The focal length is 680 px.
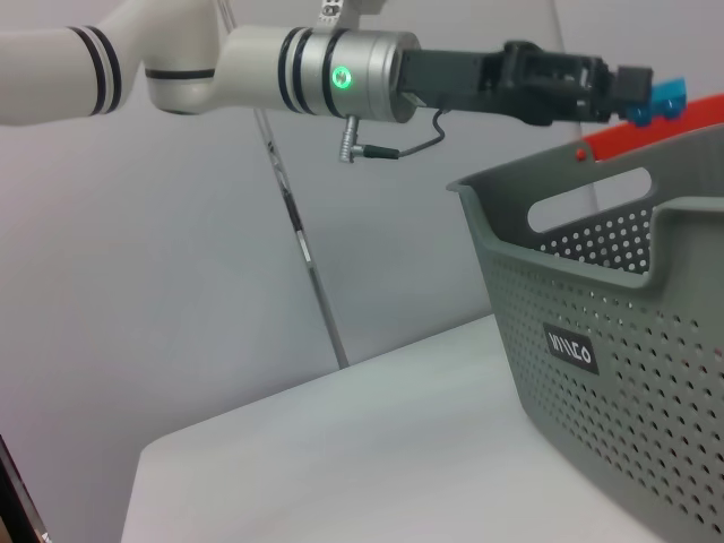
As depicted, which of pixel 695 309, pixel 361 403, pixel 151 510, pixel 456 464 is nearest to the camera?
pixel 695 309

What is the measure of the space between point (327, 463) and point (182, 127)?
1.261 ft

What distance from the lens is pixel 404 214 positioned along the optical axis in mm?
795

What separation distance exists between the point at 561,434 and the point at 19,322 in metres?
0.585

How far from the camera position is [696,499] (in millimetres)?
320

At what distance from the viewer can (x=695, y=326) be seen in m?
0.278

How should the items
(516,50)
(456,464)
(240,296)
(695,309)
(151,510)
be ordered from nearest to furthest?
(695,309) < (516,50) < (456,464) < (151,510) < (240,296)

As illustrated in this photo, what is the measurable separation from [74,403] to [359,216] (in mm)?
382

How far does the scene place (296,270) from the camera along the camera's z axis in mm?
784

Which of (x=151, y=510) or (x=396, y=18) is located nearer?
(x=151, y=510)

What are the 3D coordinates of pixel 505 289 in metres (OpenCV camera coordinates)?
(0.093, 0.011, 0.468)

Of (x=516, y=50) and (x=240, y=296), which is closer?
(x=516, y=50)

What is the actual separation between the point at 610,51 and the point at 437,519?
588mm

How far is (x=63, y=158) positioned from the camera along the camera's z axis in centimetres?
71.7

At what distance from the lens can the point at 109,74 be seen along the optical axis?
433 mm

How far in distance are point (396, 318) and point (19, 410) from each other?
1.423ft

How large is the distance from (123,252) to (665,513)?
593mm

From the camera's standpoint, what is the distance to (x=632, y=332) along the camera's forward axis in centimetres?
32.1

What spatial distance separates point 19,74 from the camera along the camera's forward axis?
1.288 ft

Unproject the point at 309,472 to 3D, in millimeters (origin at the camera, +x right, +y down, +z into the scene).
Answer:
(-50, 167, 576)

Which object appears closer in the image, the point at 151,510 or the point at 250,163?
the point at 151,510

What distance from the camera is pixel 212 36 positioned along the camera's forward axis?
0.480 metres

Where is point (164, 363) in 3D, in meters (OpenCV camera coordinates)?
(-0.232, 0.103, 0.780)
